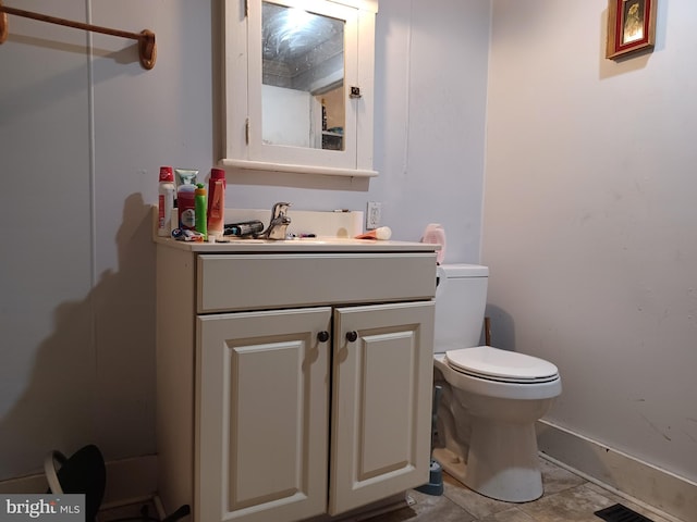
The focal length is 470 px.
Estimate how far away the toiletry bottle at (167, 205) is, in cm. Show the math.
Opposite edges: (167, 166), (165, 236)
True size ≈ 20.1 cm
Size in pixels = sqrt((167 - 165)^2 + (236 - 166)^2) = 70 px
Depth = focal length * true size / size in pixels = 470 * 20.1 / 70 = 135.0 cm
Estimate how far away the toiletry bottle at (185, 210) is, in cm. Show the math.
Opposite edges: (186, 184), (185, 230)
True size ≈ 12.2 cm
Size in pixels = sqrt((186 - 185)^2 + (230 - 184)^2) = 46 px
Depth = focal length * true size / size in pixels = 470 * 12.2 / 46 = 124.7 cm
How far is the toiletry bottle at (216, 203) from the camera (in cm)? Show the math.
Opposite edges: (217, 168), (215, 238)
True size ≈ 20.0 cm
Size in pixels = sqrt((217 - 215)^2 + (238 - 168)^2) = 70 px
Depth = focal length * true size / size in pixels = 470 * 20.0 / 70 = 134.3 cm
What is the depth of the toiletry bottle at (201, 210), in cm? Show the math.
Opposite edges: (200, 183), (200, 234)
True size ≈ 13.4 cm
Size in pixels = 234 - 183 = 51 px
Depth = focal length * true size / size in pixels = 470 * 13.4 / 51 = 123.5 cm
